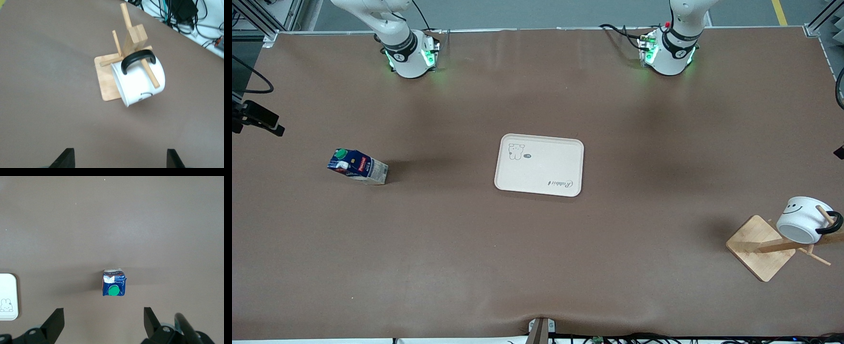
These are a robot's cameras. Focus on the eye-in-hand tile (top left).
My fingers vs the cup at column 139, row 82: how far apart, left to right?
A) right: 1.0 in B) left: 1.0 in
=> A) right: 1.0 in
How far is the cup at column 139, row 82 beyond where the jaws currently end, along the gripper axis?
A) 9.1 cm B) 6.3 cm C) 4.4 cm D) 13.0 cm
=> D) 13.0 cm
